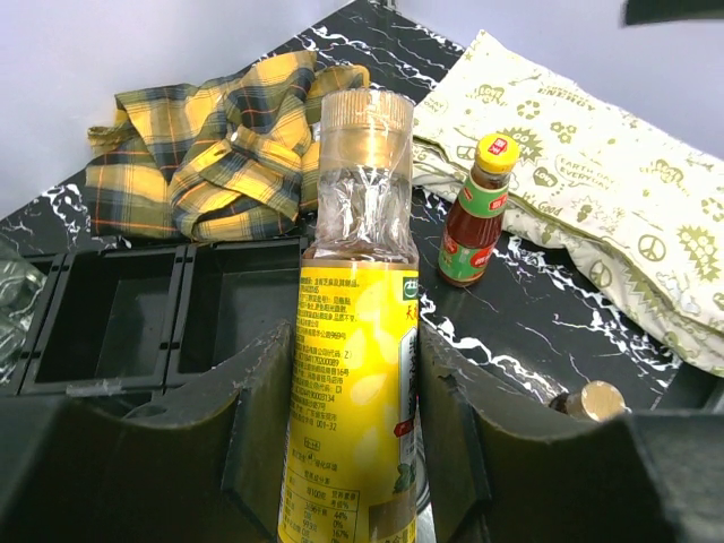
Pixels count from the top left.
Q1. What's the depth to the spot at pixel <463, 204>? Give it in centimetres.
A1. around 38.8 centimetres

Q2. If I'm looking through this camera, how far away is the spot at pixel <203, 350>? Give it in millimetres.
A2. around 430 millimetres

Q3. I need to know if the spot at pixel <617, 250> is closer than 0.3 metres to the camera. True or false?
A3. false

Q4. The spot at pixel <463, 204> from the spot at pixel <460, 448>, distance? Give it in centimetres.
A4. around 32.5 centimetres

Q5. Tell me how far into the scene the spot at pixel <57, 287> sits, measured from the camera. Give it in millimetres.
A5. around 412 millimetres

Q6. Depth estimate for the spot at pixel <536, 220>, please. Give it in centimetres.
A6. around 49.8 centimetres

